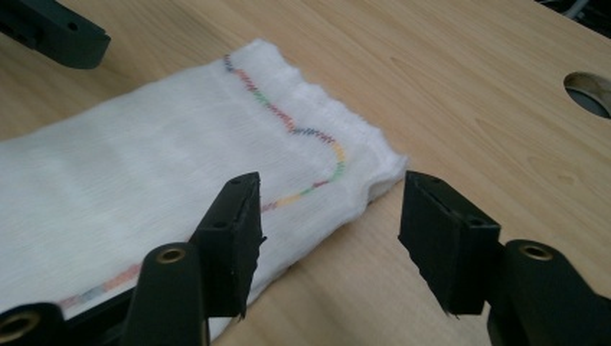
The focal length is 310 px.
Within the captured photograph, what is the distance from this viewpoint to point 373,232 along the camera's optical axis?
16.1cm

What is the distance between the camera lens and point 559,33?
0.275 metres

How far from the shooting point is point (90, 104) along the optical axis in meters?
0.187

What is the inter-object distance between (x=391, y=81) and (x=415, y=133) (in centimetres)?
4.7

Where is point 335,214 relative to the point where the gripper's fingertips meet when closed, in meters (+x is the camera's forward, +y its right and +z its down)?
(0.050, 0.007, 0.015)

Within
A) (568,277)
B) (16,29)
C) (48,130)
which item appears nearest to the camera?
(568,277)

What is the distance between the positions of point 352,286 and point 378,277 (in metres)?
0.014

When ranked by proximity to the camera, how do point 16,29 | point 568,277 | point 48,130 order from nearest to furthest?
1. point 568,277
2. point 16,29
3. point 48,130

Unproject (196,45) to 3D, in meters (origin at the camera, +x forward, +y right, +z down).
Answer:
(0.223, -0.077, -0.091)

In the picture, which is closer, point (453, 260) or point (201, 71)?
point (453, 260)

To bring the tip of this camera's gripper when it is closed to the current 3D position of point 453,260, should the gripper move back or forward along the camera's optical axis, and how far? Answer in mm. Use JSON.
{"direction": "back", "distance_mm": 39}

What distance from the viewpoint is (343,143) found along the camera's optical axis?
0.184m

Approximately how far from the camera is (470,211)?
2.95 inches

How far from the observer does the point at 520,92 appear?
0.229m

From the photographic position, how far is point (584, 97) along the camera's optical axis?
24.6 cm

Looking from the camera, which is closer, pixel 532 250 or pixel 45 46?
pixel 532 250

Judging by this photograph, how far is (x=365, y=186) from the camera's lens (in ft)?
0.546

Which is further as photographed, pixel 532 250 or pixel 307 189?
pixel 307 189

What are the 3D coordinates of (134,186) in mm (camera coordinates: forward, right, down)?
(162, -89, 7)

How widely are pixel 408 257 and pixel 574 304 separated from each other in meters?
0.106

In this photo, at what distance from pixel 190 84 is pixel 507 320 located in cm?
18.8

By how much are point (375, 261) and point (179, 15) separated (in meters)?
0.227

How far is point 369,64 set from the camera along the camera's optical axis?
0.230m

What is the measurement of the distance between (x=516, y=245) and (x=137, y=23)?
266 mm

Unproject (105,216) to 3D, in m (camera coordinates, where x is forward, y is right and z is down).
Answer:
(0.153, -0.098, 0.022)

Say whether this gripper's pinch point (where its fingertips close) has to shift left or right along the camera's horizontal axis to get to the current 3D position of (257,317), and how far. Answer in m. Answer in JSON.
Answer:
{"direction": "left", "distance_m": 0.030}

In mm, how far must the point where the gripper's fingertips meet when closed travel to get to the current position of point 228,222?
49
